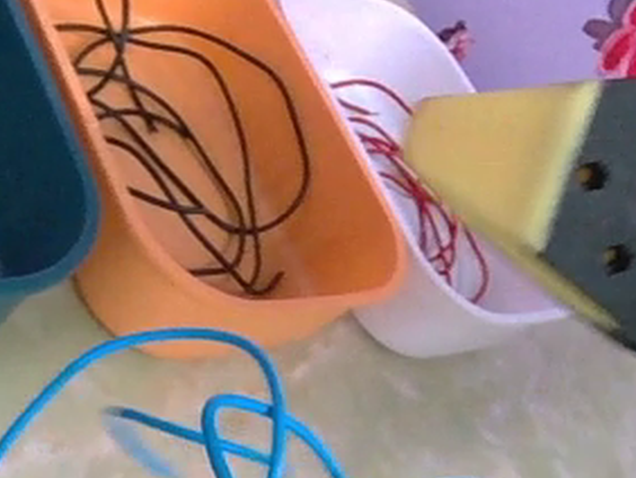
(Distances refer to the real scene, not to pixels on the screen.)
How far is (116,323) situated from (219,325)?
46 mm

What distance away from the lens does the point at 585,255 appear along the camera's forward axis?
18.1cm

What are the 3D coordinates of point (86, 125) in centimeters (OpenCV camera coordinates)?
(-9.0, -4.4, 34.6)

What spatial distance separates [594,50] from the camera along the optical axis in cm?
79.9

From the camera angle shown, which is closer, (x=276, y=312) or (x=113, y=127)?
(x=276, y=312)

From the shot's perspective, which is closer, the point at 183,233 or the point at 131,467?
the point at 131,467

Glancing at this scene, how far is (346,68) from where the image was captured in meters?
0.61

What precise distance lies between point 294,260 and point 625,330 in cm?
30.2

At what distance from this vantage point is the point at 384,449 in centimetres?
44.5

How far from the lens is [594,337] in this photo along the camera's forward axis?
2.189 ft

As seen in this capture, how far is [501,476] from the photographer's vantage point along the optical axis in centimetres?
49.5

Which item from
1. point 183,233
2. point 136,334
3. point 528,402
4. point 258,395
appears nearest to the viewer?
point 136,334

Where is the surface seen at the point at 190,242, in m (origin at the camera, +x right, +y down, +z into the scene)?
(-0.064, 0.002, 0.442)

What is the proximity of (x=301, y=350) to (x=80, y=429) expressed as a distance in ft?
0.46

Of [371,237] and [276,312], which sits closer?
[276,312]

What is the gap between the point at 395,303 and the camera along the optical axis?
1.516ft

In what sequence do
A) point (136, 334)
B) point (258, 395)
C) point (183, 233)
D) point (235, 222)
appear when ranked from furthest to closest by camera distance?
point (235, 222)
point (183, 233)
point (258, 395)
point (136, 334)

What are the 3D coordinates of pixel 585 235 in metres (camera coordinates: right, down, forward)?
(0.053, 0.000, 0.181)

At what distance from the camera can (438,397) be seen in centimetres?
50.0

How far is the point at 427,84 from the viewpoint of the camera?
2.037 ft

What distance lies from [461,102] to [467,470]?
1.078 ft

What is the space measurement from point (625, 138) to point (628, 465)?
468 millimetres

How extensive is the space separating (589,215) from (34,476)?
227 millimetres
